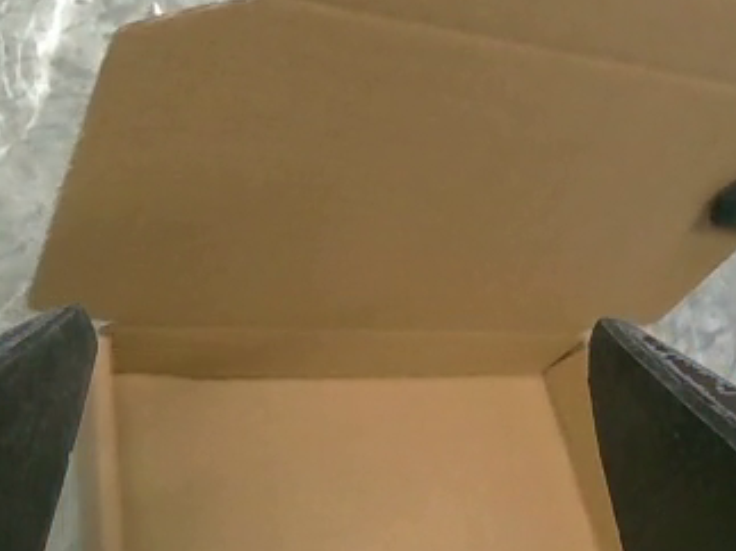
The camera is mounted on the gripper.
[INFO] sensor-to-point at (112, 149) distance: 203 mm.
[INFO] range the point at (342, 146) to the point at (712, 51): 104 mm.
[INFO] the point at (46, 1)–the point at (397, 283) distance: 190 mm.
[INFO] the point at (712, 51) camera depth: 236 mm.
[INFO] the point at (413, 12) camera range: 194 mm.
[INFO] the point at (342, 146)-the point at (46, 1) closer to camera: The point at (342, 146).
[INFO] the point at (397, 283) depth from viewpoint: 282 mm.
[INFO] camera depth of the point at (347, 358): 320 mm.
